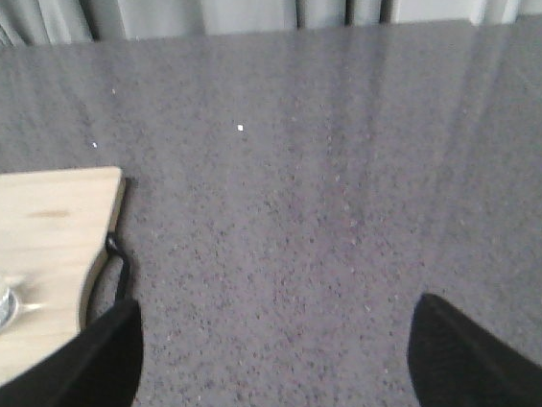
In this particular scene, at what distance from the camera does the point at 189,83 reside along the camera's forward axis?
1.903ft

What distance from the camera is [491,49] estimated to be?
2.013ft

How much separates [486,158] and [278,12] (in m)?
0.37

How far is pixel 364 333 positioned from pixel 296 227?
0.360 ft

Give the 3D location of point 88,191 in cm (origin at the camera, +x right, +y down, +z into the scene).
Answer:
(-16.0, -1.1, 41.8)

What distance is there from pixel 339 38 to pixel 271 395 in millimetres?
510

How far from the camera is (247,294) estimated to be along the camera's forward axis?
1.161ft

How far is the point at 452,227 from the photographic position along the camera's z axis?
391mm

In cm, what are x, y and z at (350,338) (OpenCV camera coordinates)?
(5.5, 9.3, 32.4)

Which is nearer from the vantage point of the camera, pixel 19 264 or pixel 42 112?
pixel 19 264

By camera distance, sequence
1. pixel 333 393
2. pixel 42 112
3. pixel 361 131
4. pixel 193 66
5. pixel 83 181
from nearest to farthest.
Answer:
pixel 333 393, pixel 83 181, pixel 361 131, pixel 42 112, pixel 193 66

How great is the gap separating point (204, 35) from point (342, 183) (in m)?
0.37

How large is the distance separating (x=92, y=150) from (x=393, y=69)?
1.206 ft

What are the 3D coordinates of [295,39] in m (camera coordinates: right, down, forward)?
(0.035, -0.230, 0.661)

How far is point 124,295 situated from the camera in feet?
1.15

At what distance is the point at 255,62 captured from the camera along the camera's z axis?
614mm

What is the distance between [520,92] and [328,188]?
0.912 feet

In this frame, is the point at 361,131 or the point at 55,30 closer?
the point at 361,131

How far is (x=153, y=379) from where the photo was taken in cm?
31.0

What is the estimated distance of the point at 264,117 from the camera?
51.9cm

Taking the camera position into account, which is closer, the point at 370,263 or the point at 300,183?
the point at 370,263

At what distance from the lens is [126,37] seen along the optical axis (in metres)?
0.68

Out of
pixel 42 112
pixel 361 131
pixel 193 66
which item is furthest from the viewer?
pixel 193 66
